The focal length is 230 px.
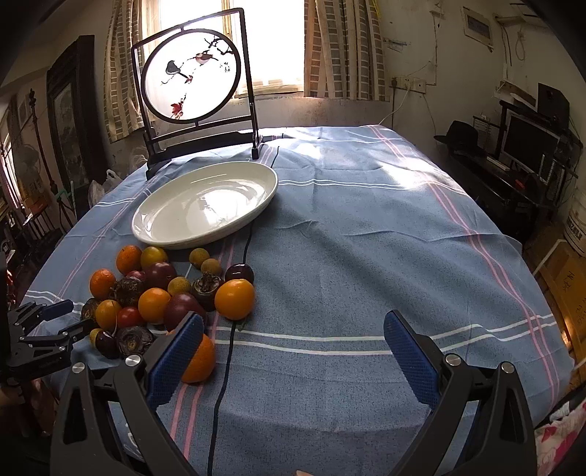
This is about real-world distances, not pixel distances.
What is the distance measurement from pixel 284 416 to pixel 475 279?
231mm

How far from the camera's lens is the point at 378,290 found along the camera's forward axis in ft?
0.677

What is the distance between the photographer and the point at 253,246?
0.908 feet

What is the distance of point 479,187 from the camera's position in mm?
791

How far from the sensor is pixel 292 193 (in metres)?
0.375

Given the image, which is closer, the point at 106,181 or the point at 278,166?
the point at 278,166

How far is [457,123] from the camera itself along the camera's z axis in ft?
2.789

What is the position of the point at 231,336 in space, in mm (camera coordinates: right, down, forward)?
(-56, 77, 183)

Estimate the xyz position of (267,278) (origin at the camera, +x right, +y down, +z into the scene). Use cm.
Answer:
(-2.8, 3.1, 23.5)

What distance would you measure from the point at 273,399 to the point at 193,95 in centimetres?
69.5

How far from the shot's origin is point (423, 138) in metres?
1.087

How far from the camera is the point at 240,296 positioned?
0.188 meters

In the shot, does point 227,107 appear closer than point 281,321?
No

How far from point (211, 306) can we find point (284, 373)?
9.8cm

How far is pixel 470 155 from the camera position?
0.783 metres

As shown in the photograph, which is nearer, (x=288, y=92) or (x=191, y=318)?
(x=191, y=318)

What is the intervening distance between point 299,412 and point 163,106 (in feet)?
2.427

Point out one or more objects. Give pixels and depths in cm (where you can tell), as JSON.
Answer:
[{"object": "plate", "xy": [205, 240], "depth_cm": 26.1}, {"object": "black cable", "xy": [229, 356]}]
